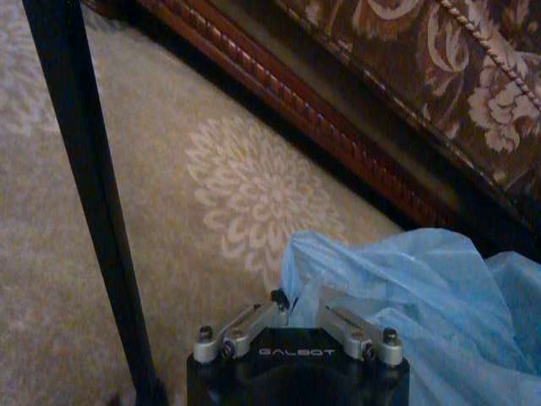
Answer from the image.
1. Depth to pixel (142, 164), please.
49.8 centimeters
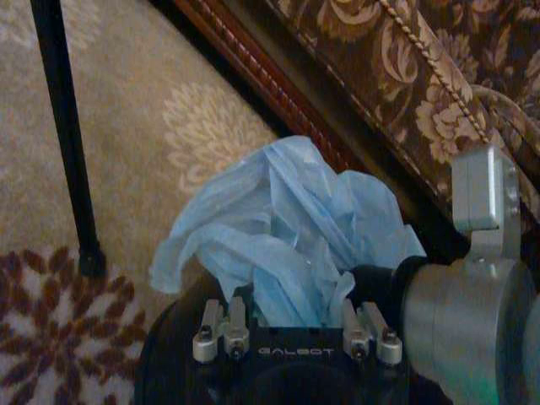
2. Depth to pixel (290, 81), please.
81.7 centimeters
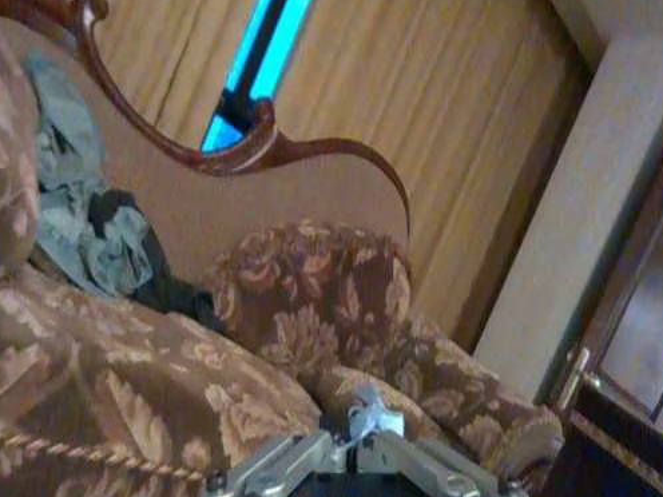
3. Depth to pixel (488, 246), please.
317.0 centimeters
